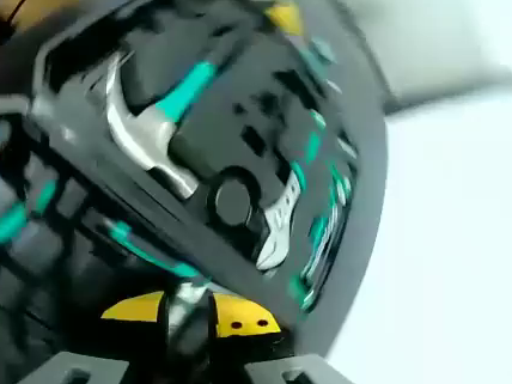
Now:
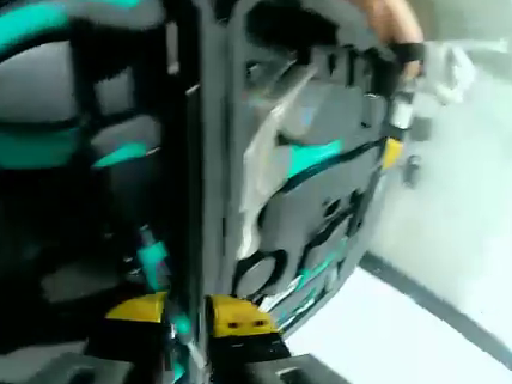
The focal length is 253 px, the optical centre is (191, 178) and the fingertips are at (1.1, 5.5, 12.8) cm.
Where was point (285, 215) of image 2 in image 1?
[196, 144]
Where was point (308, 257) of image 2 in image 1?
[282, 153]
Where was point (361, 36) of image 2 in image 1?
out of view
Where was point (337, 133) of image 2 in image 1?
[187, 64]
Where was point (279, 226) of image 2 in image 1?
[199, 154]
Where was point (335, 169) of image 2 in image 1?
[221, 80]
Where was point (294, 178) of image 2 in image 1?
[182, 118]
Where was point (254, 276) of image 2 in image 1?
[230, 199]
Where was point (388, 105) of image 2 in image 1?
out of view
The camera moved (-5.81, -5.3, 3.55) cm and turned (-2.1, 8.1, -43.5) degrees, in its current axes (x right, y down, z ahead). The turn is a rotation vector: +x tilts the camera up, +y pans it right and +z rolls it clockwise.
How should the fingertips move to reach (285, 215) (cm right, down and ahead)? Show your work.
Same point in image 1: (196, 144)
Lens distortion: small
With the camera's turn undone = (196, 144) rotated by (2.1, -8.1, 43.5) degrees = (189, 135)
Shift in x = 189 - 285 = -96 px
Pixels from centre = 189 - 191 = -2 px
Depth = (focal length * move right - pixels from centre * move ahead) / shift = (253 * (-5.81) - (-2) * 3.55) / (-96) = (-1469.93 - (-7.1)) / (-96) = -1462.83 / (-96) = 15.2 cm
Right of the camera ~ 5.9 cm
Down from the camera ~ 2.4 cm
Offset = (right, down, depth) - fingertips = (5.9, 2.4, 15.2) - (1.1, 5.5, 12.8) = (4.8, -3.1, 2.4) cm
Between the fingers? no
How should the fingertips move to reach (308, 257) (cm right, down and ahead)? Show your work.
Same point in image 1: (282, 153)
Lens distortion: too large to triangulate
Estimated depth ~ 21.2 cm
Right of the camera ~ 10.9 cm
Down from the camera ~ 7.5 cm
Offset = (right, down, depth) - fingertips = (10.9, 7.5, 21.2) - (1.1, 5.5, 12.8) = (9.8, 2.0, 8.4) cm
Between the fingers? no
